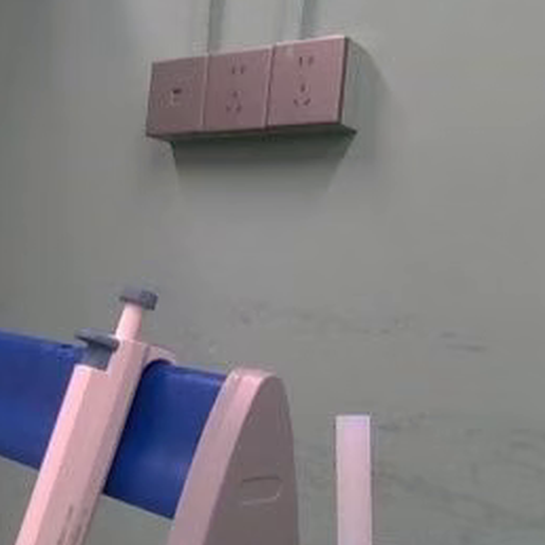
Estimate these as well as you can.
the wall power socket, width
The wall power socket measures 9.2 cm across.
